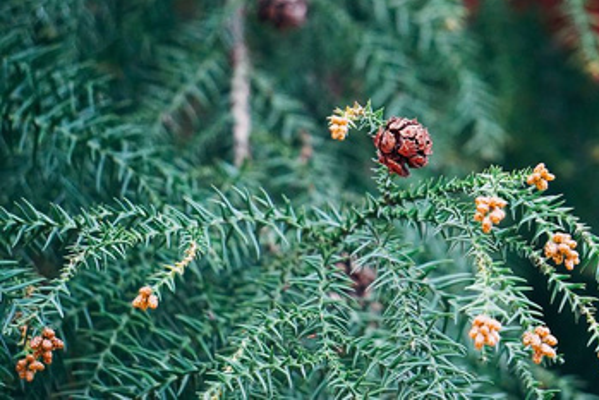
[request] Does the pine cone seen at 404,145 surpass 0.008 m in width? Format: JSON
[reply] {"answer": true}
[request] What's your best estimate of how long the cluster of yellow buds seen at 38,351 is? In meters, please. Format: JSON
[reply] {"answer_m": 0.018}
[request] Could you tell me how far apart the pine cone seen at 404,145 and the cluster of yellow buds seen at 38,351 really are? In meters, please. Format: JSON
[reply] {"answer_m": 0.135}
